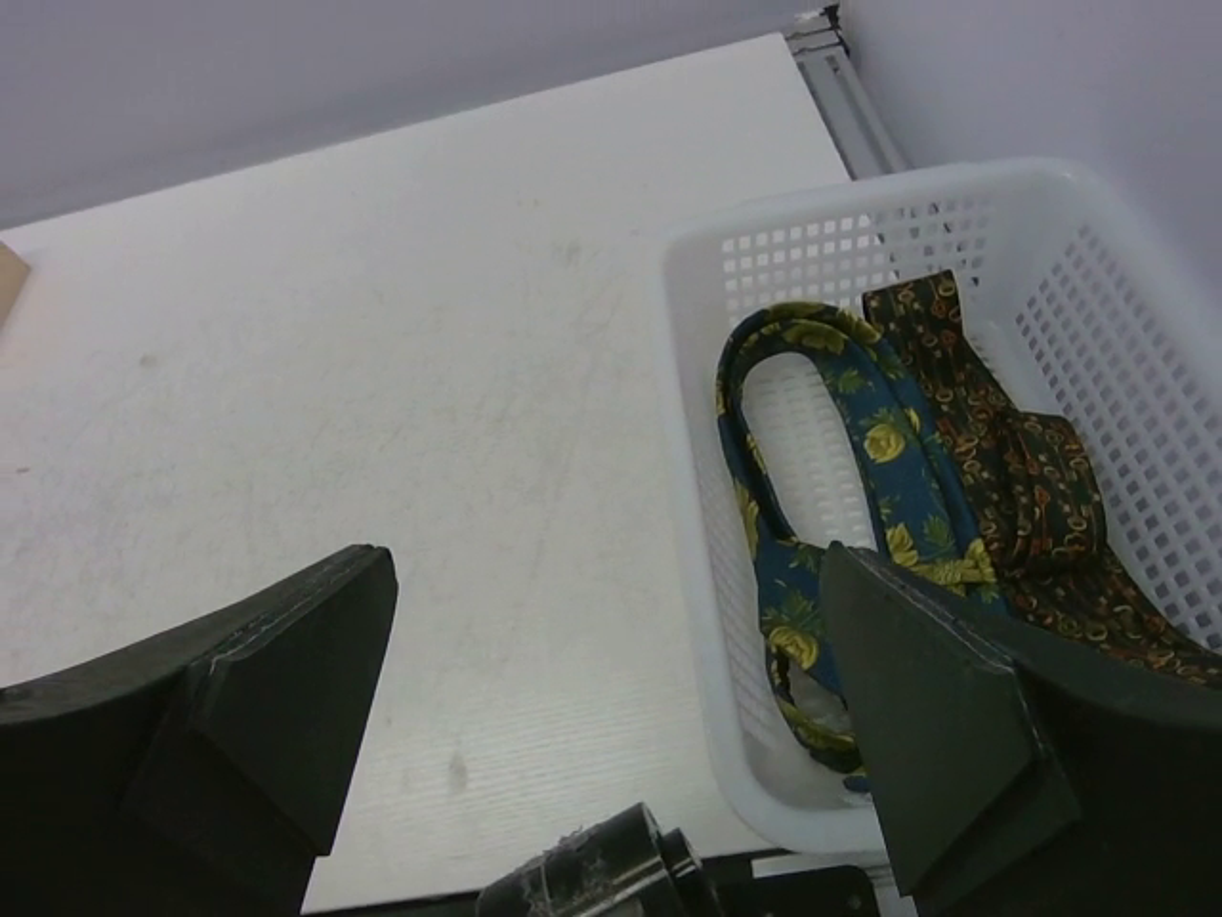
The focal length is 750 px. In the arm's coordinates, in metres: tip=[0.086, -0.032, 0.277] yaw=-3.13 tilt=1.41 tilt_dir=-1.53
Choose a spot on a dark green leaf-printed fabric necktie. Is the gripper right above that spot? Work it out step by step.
Dark green leaf-printed fabric necktie: at (923, 520)
Spot straight below the gripper: (702, 768)
Error right in the image ~ 0.127 m
Error up in the image ~ 0.114 m
Image right, in the arm's axes = (cos(yaw), sin(yaw)) = (cos(-3.13), sin(-3.13)) = (-1.000, -0.012)
Image up, in the arm's axes = (-sin(yaw), cos(yaw)) = (0.012, -1.000)
Move = error right * image right + error up * image up = 0.127 * (-1.000, -0.012) + 0.114 * (0.012, -1.000) = (-0.126, -0.116) m
Goal = tip + move = (0.086, -0.032) + (-0.126, -0.116) = (-0.040, -0.148) m
Length of the move = sqrt((-0.126)**2 + (-0.116)**2) = 0.171 m
Lined up (within 0.02 m)? 0.171 >= 0.02, so no
